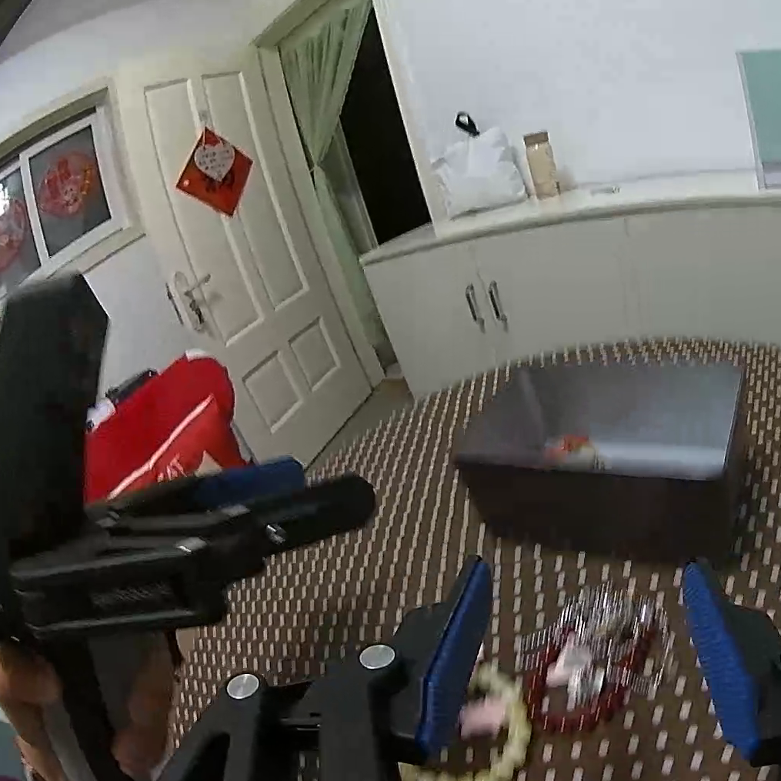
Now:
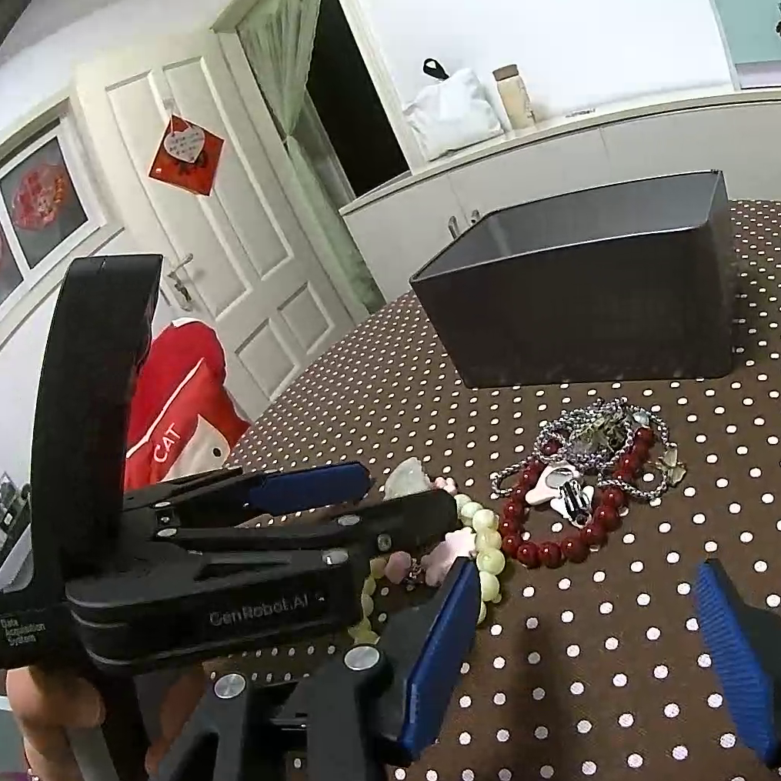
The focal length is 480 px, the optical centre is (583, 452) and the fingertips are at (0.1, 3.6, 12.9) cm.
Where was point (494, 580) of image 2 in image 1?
[522, 751]
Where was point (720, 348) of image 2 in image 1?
[722, 550]
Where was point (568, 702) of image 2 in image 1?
out of view
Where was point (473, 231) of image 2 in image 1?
[506, 389]
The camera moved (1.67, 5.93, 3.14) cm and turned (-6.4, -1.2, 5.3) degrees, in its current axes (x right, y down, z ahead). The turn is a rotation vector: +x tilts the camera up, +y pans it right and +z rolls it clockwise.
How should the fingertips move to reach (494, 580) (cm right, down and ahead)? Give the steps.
Match in image 1: (522, 751)
Lens distortion: too large to triangulate
Estimated depth: about 14.6 cm
Right of the camera = (x - centre x) * depth / focal length = (494 - 583) * 14.6 / 480 = -2.7 cm
Down from the camera = (y - centre y) * depth / focal length = (580 - 452) * 14.6 / 480 = 3.9 cm
Offset = (right, down, depth) - fingertips = (-2.7, 3.9, 14.6) - (0.1, 3.6, 12.9) = (-2.8, 0.3, 1.7) cm
Between the fingers? no
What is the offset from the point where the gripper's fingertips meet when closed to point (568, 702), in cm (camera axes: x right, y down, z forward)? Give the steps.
Match in image 1: out of view, so can't triangulate
Estimated depth: about 11.8 cm
Right of the camera: about -0.4 cm
Down from the camera: about 6.8 cm
Offset = (right, down, depth) - fingertips = (-0.4, 6.8, 11.8) - (0.1, 3.6, 12.9) = (-0.5, 3.2, -1.1) cm
Between the fingers? no
